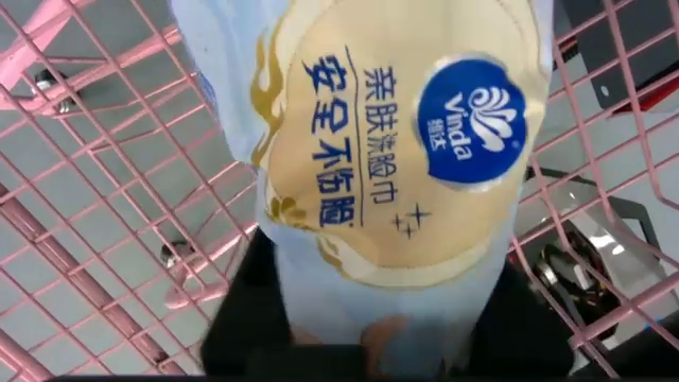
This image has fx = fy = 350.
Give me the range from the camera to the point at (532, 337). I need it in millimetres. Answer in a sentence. The range from the camera to the point at (532, 337) is 75 mm.
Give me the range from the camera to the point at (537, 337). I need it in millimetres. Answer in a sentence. The range from the camera to the point at (537, 337) is 75 mm.
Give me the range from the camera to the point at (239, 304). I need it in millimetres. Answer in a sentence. The range from the camera to the point at (239, 304) is 78 mm.
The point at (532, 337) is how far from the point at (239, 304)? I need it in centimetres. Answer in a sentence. Taking depth into account, the point at (239, 304) and the point at (532, 337) are 6.4 cm apart.
